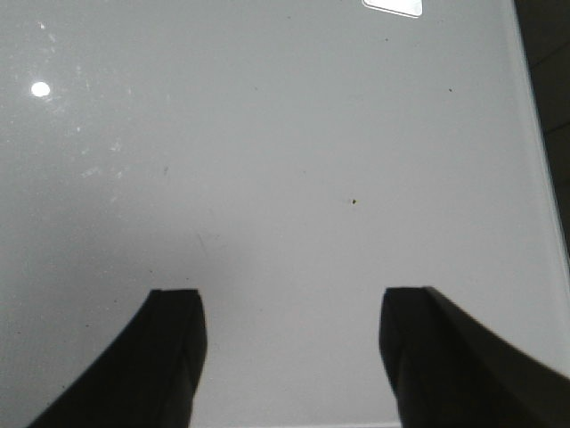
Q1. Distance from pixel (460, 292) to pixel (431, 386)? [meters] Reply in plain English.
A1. The direct distance between pixel (431, 386) and pixel (460, 292) works out to 0.310 m.

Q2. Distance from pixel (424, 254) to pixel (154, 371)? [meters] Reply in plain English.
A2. The direct distance between pixel (154, 371) and pixel (424, 254) works out to 0.319 m.

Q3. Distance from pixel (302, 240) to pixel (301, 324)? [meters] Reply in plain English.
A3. The direct distance between pixel (301, 324) and pixel (302, 240) works out to 0.062 m.

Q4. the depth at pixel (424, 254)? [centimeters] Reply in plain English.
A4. The z-distance from the camera to pixel (424, 254) is 36.4 cm.

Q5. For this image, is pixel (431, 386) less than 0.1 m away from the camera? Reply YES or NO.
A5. YES

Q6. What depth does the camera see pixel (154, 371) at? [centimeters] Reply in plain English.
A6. From the viewpoint of this photo, pixel (154, 371) is 7.8 cm away.

